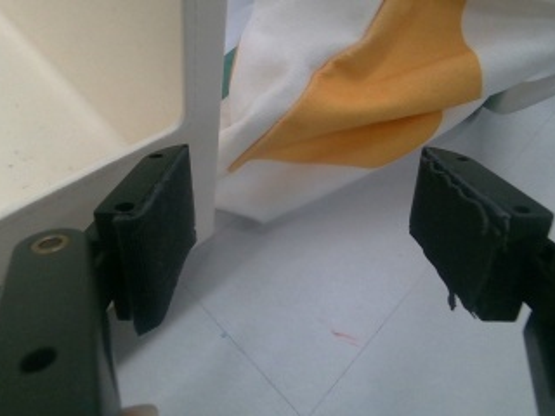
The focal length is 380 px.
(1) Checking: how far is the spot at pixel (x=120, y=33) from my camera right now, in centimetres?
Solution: 15.9
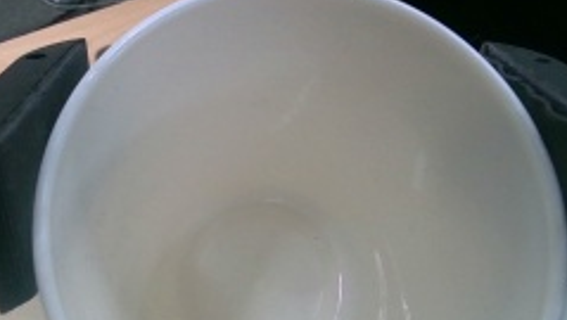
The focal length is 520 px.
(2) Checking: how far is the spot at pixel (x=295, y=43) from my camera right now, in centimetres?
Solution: 9.9
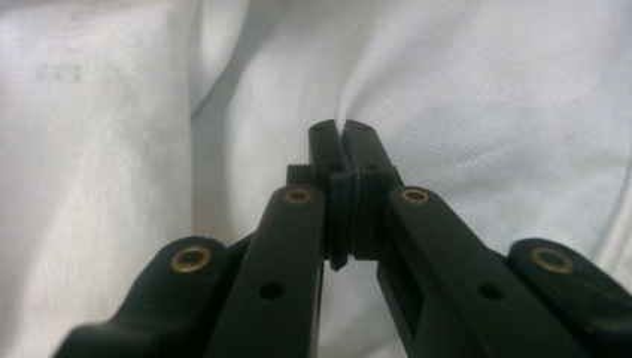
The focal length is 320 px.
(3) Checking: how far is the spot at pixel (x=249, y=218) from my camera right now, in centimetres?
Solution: 14.0
